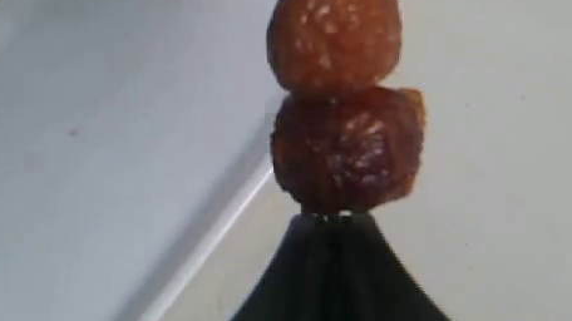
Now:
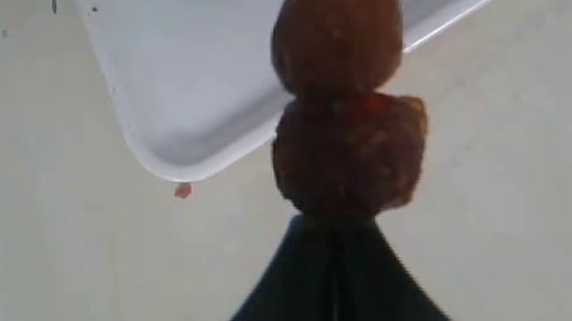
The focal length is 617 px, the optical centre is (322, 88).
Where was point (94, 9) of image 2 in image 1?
out of view
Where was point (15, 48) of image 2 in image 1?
out of view
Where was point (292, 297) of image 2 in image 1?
on the gripper
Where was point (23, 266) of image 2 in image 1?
out of view
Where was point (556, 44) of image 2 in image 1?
hidden
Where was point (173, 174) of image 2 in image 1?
out of view
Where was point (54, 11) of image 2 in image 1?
out of view
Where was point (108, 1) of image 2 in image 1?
out of view
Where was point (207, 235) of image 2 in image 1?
out of view
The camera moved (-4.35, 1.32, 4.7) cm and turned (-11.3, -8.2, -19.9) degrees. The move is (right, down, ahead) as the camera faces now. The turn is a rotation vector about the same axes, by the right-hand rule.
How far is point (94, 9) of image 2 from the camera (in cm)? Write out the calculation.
Match in image 1: out of view, so can't triangulate
Depth by eye ≈ 27.9 cm
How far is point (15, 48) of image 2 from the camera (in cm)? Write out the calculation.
Match in image 1: out of view, so can't triangulate
Depth by eye ≈ 29.4 cm
